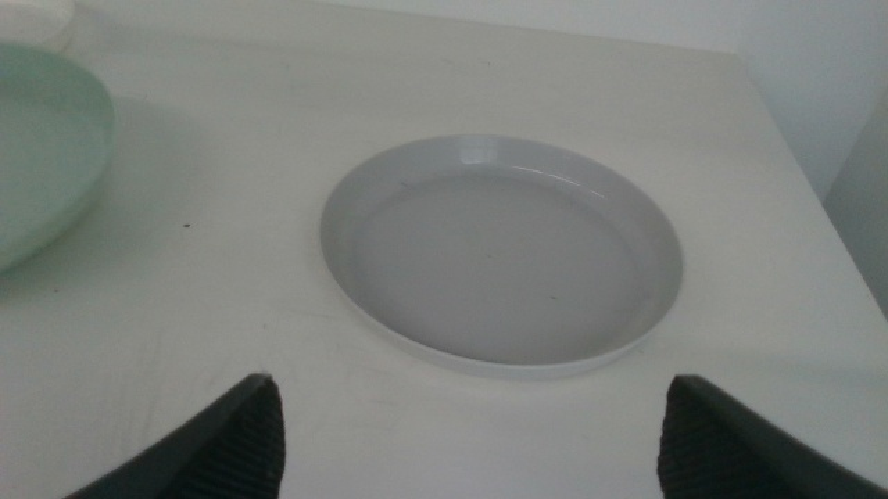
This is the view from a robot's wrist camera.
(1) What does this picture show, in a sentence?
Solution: It shows an open gripper's two dark fingers in front of an empty grey round dish on a white tabletop, with part of a pale green dish to the left.
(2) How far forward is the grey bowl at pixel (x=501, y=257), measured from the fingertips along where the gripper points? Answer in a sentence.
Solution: The approach-axis offset between the TCP and the grey bowl at pixel (x=501, y=257) is 20.6 centimetres.
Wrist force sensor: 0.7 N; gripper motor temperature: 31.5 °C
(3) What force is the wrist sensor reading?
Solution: The wrist force sensor reads 0.7 N.
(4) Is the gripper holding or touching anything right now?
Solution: No, nothing
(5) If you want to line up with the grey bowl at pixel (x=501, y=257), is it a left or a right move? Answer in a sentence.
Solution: For alignment with the grey bowl at pixel (x=501, y=257), the direction of travel is right.
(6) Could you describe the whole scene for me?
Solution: A shallow, round grey dish sits empty on a white surface, with part of a pale green dish at the left edge and a bit of a whitish object in the top left corner. Two dark gripper fingers reach in from the bottom of the view, spread apart. A few small dark specks are scattered about, and pale walls rise behind the surface.
